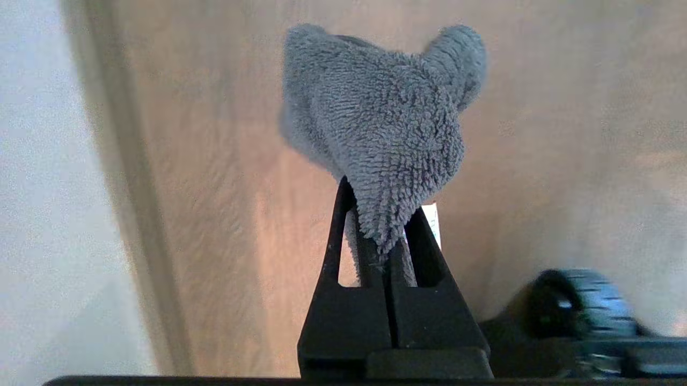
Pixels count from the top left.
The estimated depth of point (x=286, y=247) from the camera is 51.7 cm.
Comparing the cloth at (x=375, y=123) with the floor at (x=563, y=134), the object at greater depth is the floor.
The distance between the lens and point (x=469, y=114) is 45.9 cm.
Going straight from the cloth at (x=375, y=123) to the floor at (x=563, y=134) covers 47.2 cm.
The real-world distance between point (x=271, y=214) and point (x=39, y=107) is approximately 27.5 cm.
